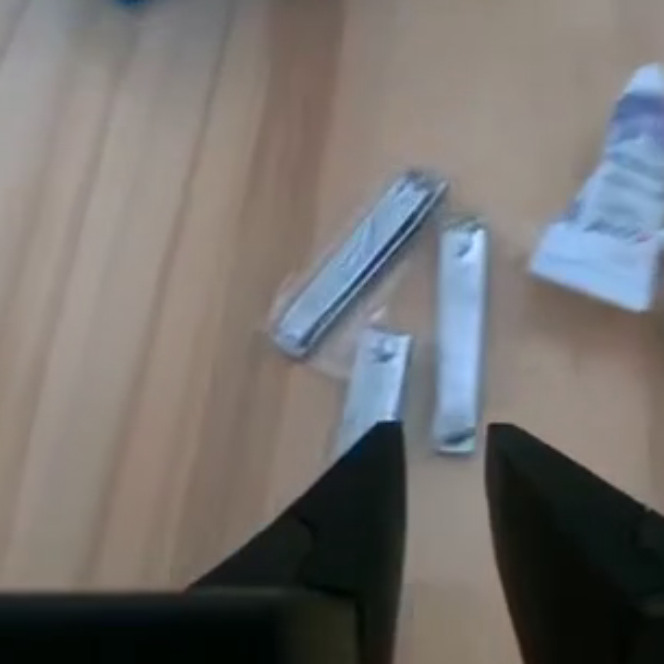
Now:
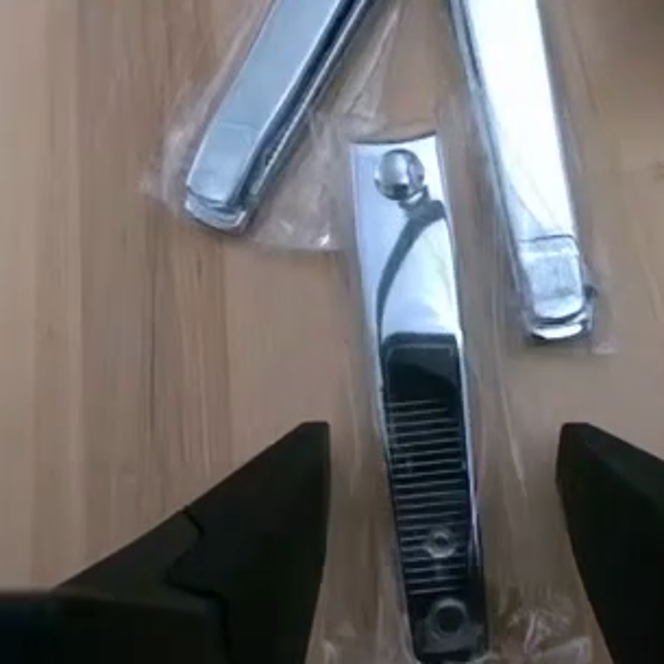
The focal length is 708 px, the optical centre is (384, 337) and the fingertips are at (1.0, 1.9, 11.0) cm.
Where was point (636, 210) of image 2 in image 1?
[515, 387]
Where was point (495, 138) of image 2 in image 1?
[441, 344]
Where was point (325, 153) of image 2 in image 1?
[354, 326]
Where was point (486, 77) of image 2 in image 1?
[444, 310]
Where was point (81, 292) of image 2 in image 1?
[212, 373]
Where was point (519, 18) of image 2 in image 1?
[469, 284]
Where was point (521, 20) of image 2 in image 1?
[470, 285]
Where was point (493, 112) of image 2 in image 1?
[443, 329]
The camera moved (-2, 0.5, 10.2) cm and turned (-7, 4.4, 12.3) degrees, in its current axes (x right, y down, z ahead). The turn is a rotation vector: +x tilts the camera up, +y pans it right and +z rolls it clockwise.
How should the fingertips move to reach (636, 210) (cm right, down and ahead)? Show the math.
Same point in image 1: (515, 387)
Lens distortion: small
Without the rotation = (515, 387) rotated by (7, -4.4, -12.3) degrees = (458, 278)
Disparity in x = 458 - 636 = -178 px
Pixels from centre = 458 - 384 = 74 px
Depth = (focal length × move right - pixels from centre × move ahead) / disparity = (708 × (-2) - 74 × 10.2) / (-178) = (-1416 - 754.8) / (-178) = -2170.8 / (-178) = 12.2 cm
Right of the camera = (x - centre x) × depth / focal length = (636 - 384) × 12.2 / 708 = 4.3 cm
Down from the camera = (y - centre y) × depth / focal length = (210 - 337) × 12.2 / 708 = -2.2 cm
Offset = (right, down, depth) - fingertips = (4.3, -2.2, 12.2) - (1.0, 1.9, 11.0) = (3.3, -4.1, 1.2) cm
Between the fingers? no
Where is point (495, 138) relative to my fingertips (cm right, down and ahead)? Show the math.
Same point in image 1: (441, 344)
Lens distortion: small
Without the rotation = (441, 344) rotated by (7, -4.4, -12.3) degrees = (378, 251)
Disparity in x = 378 - 495 = -117 px
Pixels from centre = 378 - 384 = -6 px
Depth = (focal length × move right - pixels from centre × move ahead) / disparity = (708 × (-2) - (-6) × 10.2) / (-117) = (-1416 - (-61.2)) / (-117) = -1354.8 / (-117) = 11.6 cm
Right of the camera = (x - centre x) × depth / focal length = (495 - 384) × 11.6 / 708 = 1.8 cm
Down from the camera = (y - centre y) × depth / focal length = (138 - 337) × 11.6 / 708 = -3.3 cm
Offset = (right, down, depth) - fingertips = (1.8, -3.3, 11.6) - (1.0, 1.9, 11.0) = (0.8, -5.2, 0.6) cm
Between the fingers? no
